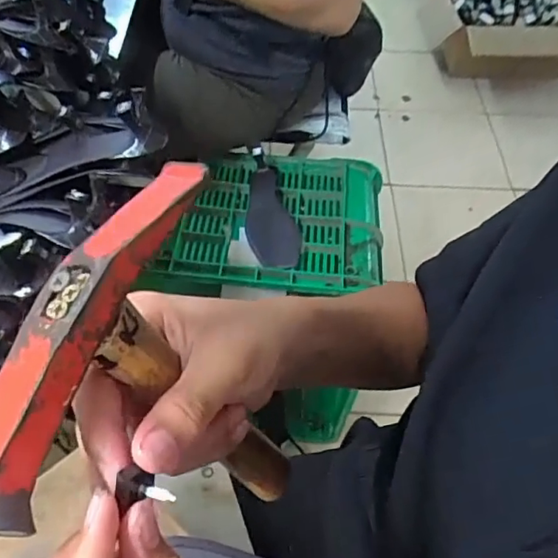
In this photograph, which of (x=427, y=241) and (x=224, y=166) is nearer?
(x=224, y=166)

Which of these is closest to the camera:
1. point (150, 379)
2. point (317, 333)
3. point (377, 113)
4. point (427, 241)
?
point (150, 379)

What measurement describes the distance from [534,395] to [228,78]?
2.536 ft

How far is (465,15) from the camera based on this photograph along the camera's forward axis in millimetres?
2237

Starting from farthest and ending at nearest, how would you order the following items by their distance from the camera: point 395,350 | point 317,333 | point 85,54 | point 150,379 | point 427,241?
point 427,241, point 85,54, point 395,350, point 317,333, point 150,379

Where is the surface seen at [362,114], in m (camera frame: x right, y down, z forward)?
(0.314, -0.627, 2.116)

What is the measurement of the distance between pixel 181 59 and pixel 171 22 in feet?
0.260

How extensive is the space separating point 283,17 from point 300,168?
28.3 centimetres

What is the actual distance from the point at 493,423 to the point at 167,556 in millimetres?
173

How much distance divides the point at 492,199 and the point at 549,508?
1.703 m

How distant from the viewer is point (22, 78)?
587mm

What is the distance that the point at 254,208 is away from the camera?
0.894 metres

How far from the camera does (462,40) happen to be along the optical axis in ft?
7.041

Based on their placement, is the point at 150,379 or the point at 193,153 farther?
the point at 193,153

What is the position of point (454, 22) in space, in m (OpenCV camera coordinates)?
(0.797, -1.169, 2.560)

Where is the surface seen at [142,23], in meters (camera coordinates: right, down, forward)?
(-0.238, -0.444, 0.951)

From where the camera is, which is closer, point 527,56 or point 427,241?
point 427,241

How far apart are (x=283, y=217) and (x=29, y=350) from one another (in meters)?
0.747

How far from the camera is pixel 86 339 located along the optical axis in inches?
7.24

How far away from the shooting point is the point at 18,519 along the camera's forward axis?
0.536 feet

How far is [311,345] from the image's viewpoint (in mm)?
319

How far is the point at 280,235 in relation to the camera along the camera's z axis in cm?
88.9

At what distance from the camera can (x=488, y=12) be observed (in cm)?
224.4
